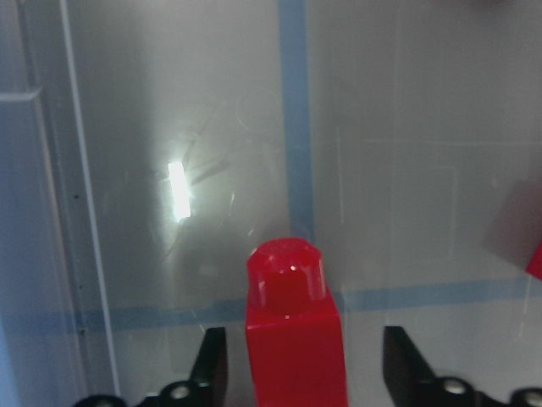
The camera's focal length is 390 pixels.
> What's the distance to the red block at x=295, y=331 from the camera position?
The red block at x=295, y=331 sits 12.5 cm from the camera.
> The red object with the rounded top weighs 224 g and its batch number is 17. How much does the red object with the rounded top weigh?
It weighs 224 g.
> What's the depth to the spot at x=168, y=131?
Looking through the camera, the spot at x=168, y=131 is about 14.7 cm away.
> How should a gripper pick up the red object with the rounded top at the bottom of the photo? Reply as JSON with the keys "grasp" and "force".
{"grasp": "close the fingers on its two opposite sides", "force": "firm enough not to slip, but gentle"}
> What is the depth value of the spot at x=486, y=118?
The range from the camera to the spot at x=486, y=118 is 15.2 cm.
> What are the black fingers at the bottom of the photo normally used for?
They are normally used to grip and pick up objects.
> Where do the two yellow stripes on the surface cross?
The stripes are blue, not yellow.
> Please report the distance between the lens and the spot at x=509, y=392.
The distance between the lens and the spot at x=509, y=392 is 18.0 cm.
